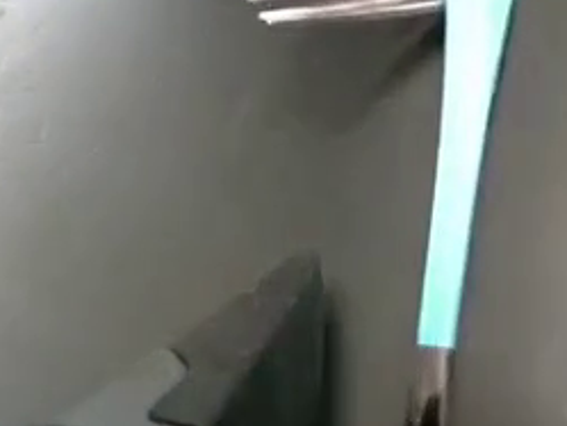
1. How distant is the light-blue handle seen at [472, 62] from the spot at pixel [538, 149]?
1.9 cm
2. What distance is there between the spot at pixel [547, 326] and the spot at pixel [3, 144]?
10.3 cm
3. From where this photo was taken, how far away is the light-blue handle seen at [472, 62]?
12.2 cm
4. Estimate how far from the lens the spot at pixel [35, 242] is.
13.5 cm
5. Depth of the spot at pixel [3, 144] from the viewer?
14.6 cm
